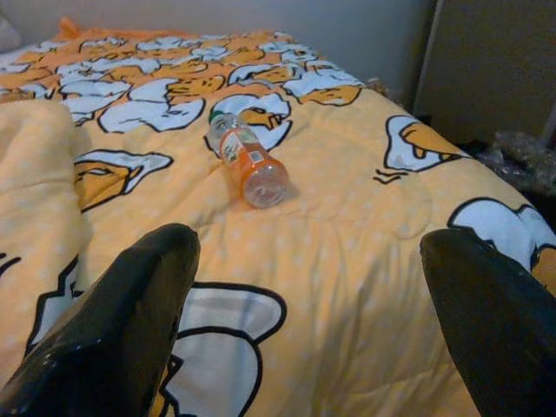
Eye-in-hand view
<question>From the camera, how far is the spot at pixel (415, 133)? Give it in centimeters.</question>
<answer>52.5cm</answer>
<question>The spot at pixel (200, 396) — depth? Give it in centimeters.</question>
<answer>29.3cm</answer>
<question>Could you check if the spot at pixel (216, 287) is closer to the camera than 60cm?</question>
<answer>yes</answer>
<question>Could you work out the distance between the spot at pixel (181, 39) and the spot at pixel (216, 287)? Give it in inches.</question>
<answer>41.5in</answer>
